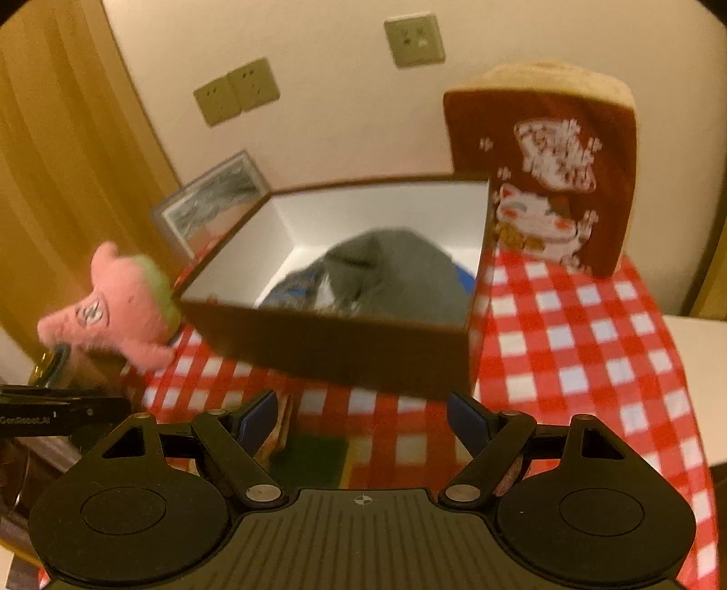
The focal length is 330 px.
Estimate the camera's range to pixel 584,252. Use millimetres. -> That's 343mm.
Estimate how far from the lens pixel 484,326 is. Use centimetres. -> About 32.7cm from the camera.
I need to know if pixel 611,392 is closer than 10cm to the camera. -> No
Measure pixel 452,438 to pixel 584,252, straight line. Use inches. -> Around 10.7in.
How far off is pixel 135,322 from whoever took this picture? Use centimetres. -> 41.0cm, roughly.
